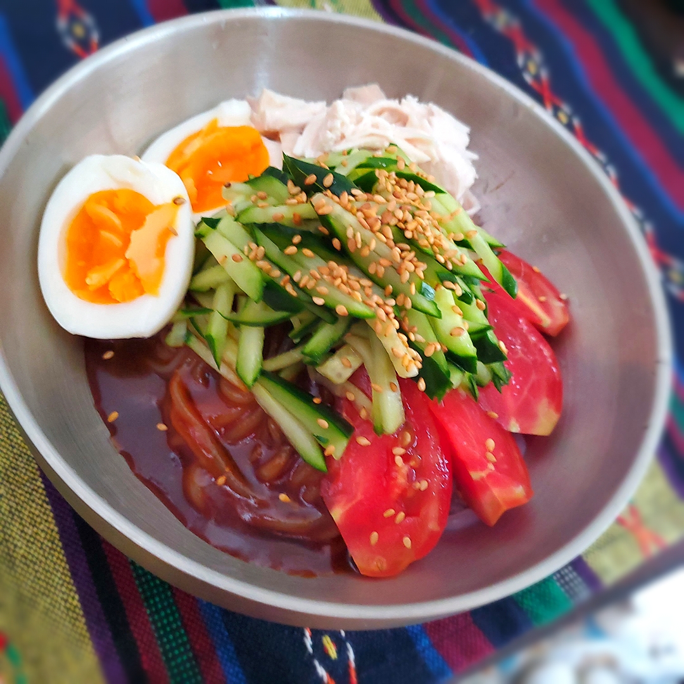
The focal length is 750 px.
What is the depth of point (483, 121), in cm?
27.2
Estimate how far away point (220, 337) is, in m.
0.210
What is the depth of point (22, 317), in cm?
20.9
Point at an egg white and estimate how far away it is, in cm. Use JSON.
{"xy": [54, 249], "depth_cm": 21.3}
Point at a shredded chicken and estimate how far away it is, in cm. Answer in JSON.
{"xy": [375, 133], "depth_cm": 24.7}
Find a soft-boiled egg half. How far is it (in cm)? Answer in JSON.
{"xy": [116, 247], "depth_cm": 21.6}
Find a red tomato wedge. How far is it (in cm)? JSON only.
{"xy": [391, 488], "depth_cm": 20.0}
